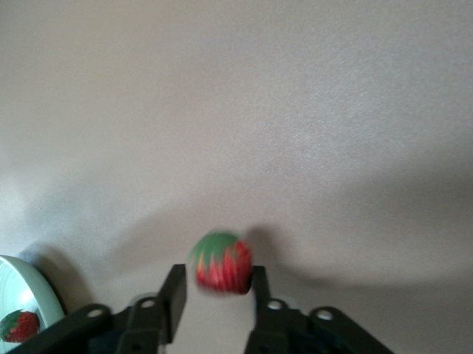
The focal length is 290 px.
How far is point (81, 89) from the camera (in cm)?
26.2
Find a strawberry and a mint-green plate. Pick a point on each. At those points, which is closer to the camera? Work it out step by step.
Strawberry: at (220, 257), depth ≈ 14.0 cm
Mint-green plate: at (38, 295), depth ≈ 28.7 cm
Compare the depths: 14.0 < 28.7
Answer: strawberry
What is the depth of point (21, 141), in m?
0.332
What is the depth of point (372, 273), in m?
0.146
